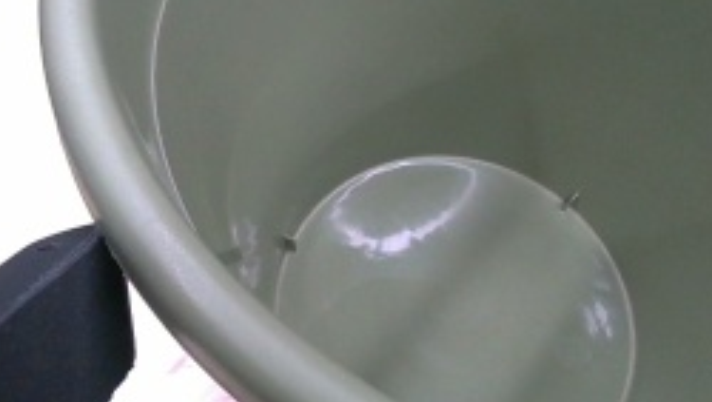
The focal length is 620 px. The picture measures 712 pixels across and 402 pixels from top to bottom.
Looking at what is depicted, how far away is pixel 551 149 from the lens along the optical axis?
207 mm

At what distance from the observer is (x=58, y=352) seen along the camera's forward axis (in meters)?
0.070

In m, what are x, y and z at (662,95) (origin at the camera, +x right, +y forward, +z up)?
(0.096, 0.190, 0.033)

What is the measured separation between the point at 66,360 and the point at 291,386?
0.086ft

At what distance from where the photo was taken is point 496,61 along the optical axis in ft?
0.655

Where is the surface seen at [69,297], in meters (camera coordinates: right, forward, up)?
(-0.033, 0.072, -0.011)

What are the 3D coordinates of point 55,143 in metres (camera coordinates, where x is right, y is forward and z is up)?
(-0.155, 0.324, 0.030)

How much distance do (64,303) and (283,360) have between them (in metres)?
0.026

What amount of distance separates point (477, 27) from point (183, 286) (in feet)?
0.491

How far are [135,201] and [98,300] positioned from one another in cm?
1.3

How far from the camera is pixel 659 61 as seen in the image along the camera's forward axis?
18.8cm

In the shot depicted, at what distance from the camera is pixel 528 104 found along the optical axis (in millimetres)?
204

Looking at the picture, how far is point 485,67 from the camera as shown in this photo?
7.88 inches

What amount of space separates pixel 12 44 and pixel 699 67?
0.351 metres

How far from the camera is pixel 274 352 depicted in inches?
2.74

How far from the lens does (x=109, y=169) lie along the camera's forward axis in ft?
0.264

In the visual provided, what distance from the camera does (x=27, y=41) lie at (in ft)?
1.181
